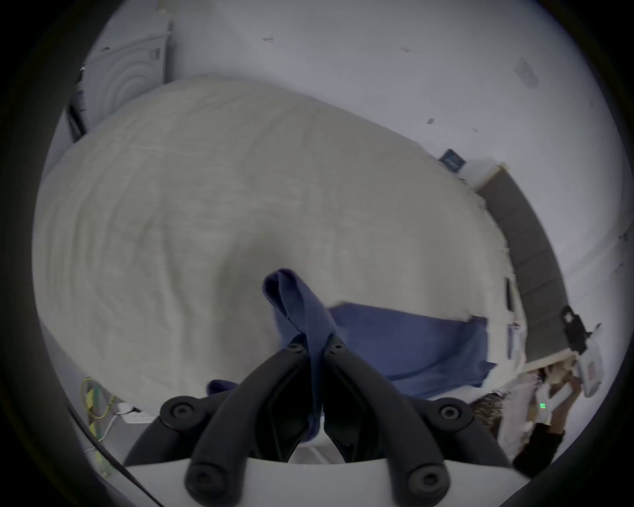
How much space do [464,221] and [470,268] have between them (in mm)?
235

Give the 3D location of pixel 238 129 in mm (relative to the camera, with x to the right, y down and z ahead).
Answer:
(-206, -324, 388)

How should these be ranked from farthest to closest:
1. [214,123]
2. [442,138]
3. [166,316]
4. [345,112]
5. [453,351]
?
[442,138], [345,112], [214,123], [453,351], [166,316]

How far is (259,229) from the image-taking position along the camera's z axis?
28.7cm

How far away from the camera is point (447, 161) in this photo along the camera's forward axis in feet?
3.045

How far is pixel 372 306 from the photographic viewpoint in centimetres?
29.4

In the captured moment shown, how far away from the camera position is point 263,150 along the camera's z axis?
0.372m

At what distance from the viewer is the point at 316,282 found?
281mm

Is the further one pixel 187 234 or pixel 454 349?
pixel 454 349

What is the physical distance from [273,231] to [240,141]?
0.265 meters

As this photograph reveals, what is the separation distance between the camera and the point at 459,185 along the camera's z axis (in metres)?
0.826

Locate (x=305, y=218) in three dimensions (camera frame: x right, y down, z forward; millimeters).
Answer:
(-22, -62, 325)

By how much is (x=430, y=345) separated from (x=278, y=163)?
48.1 cm

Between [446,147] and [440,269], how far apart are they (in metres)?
0.969

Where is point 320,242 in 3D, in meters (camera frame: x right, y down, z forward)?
(0.005, -0.020, 0.314)

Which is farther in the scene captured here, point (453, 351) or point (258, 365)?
point (453, 351)

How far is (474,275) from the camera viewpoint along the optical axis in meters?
0.468

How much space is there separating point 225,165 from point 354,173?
0.304m

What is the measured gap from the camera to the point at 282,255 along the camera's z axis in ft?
0.919

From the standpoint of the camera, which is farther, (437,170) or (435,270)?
(437,170)

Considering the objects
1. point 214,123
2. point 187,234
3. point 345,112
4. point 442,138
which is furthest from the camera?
point 442,138

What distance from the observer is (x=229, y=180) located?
12.11 inches

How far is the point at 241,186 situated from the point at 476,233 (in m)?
0.866
